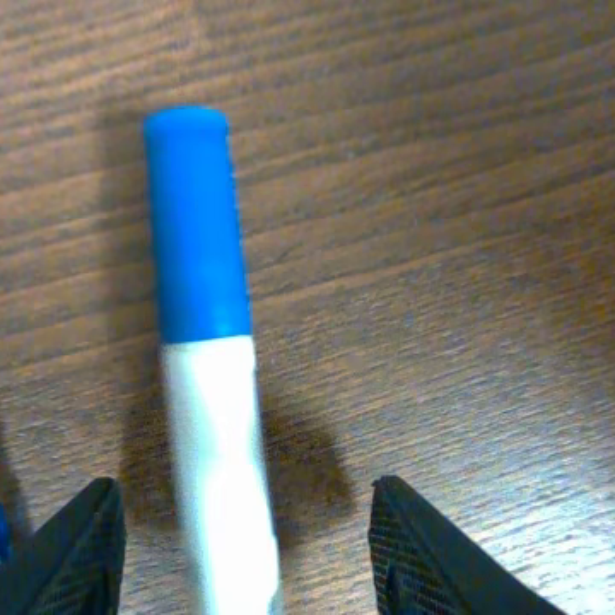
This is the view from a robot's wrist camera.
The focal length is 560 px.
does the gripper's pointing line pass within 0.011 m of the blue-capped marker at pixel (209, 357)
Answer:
no
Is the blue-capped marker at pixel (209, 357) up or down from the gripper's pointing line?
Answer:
up
